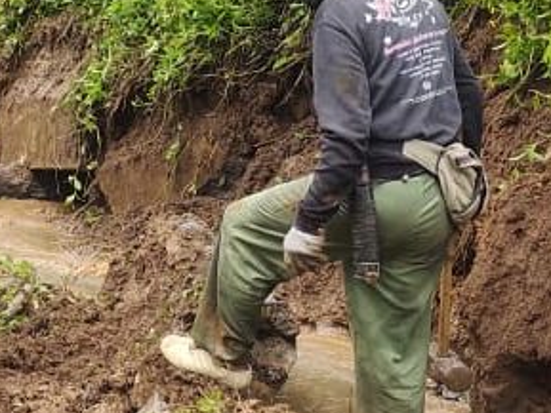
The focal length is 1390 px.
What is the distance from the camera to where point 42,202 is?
869 centimetres

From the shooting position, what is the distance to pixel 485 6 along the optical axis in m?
6.91

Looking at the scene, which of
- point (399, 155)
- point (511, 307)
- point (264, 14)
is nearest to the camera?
point (399, 155)

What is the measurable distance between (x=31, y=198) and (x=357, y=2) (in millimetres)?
4645

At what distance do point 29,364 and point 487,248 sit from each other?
1.91 m

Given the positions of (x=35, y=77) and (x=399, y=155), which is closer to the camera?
(x=399, y=155)

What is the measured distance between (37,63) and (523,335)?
4.67 meters

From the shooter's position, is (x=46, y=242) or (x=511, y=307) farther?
(x=46, y=242)

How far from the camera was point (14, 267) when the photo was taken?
6648 mm

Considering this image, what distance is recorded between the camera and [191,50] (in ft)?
26.0

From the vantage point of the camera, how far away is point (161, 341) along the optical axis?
5.53 meters

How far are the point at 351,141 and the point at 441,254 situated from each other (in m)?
0.51

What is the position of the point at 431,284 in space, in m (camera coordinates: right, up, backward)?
(0.49, -0.25, -4.71)

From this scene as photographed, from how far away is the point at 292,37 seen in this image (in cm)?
768

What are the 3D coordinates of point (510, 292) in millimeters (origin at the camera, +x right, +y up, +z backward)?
(850, -316, -5475)

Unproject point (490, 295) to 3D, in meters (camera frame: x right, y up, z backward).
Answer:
(0.79, -0.33, -5.52)

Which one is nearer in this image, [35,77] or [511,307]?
[511,307]

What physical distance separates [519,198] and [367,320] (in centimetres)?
140

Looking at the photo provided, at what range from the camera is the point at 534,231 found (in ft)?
18.4

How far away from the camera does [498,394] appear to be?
5392mm

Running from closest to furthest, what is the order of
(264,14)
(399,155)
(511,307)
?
(399,155), (511,307), (264,14)

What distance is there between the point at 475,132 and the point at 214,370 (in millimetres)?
1266

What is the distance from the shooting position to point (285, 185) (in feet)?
16.0
